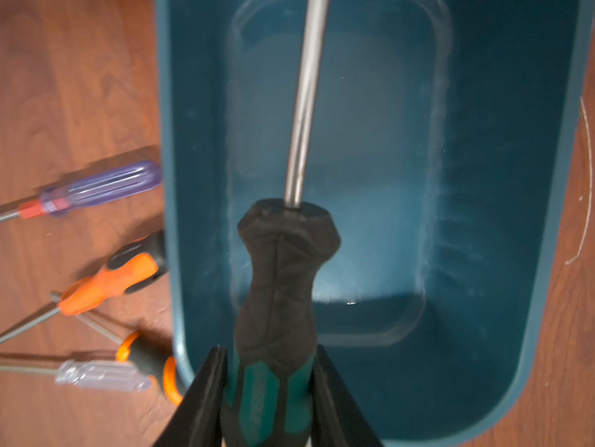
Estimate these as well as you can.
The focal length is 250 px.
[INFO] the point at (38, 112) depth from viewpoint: 15.5cm
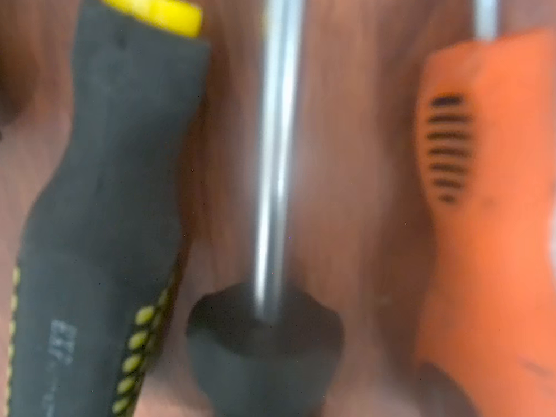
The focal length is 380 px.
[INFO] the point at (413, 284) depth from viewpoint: 7.8cm
